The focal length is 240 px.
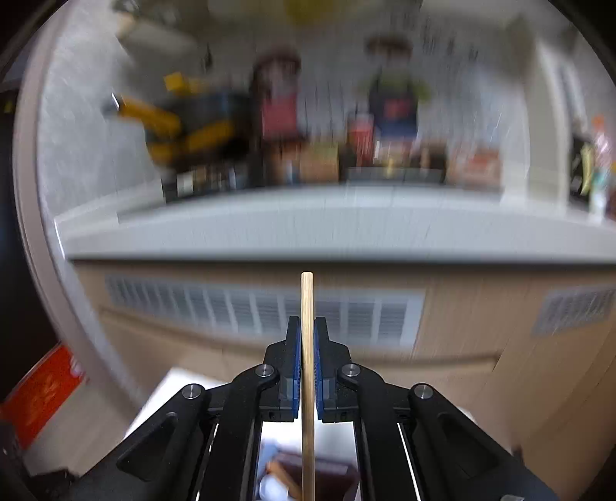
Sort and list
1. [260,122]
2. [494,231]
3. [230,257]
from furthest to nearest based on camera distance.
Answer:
1. [260,122]
2. [230,257]
3. [494,231]

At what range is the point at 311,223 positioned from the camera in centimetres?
21.1

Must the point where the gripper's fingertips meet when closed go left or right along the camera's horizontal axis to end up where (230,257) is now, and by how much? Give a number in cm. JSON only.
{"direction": "left", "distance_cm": 8.6}

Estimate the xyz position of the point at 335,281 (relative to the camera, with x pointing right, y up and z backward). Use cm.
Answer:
(3.1, -2.1, -25.7)

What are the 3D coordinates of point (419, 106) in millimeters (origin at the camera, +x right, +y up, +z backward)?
(356, 489, -572)

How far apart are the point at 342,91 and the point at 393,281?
67.6cm

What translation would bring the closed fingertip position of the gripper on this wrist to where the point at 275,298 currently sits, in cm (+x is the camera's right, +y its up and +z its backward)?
(-3.9, -0.8, -15.5)

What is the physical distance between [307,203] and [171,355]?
43.2 centimetres

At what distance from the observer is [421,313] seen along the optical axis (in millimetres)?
247

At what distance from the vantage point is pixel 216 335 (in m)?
0.342

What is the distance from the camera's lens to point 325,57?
0.567 m

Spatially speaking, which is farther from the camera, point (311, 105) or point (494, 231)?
point (311, 105)

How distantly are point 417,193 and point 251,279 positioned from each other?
0.673 feet

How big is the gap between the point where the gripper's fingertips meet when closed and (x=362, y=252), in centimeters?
10.8

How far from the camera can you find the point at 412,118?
0.595 metres

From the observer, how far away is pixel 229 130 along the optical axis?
1.368 ft

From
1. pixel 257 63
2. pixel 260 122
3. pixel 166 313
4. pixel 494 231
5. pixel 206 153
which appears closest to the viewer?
pixel 494 231

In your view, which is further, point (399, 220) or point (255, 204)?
point (255, 204)

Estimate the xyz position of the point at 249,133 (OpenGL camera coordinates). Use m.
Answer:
(-0.132, 0.293, -0.477)

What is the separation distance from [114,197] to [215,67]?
614 millimetres

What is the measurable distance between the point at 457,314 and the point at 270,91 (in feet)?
2.714

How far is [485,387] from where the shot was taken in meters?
0.268

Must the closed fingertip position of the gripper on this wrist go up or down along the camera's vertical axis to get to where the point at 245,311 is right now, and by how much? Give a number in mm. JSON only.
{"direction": "down", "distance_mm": 29}

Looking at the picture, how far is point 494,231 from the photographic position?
0.170m

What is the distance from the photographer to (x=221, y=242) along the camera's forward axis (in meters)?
0.242

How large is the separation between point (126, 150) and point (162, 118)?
0.435 m
